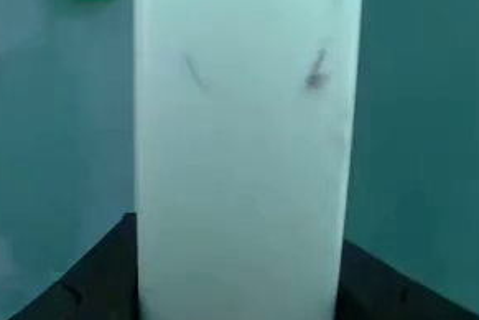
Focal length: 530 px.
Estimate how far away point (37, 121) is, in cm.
19.9
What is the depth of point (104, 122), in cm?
21.0
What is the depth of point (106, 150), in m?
0.211
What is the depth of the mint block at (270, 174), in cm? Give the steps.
Actual size ≈ 3.0 cm
Edge pixels: (135, 174), (348, 174)
Size in the image = 348 − 135 = 213 px
Depth = focal length × actual size / size in the image = 530 × 3.0 / 213 = 7.5 cm
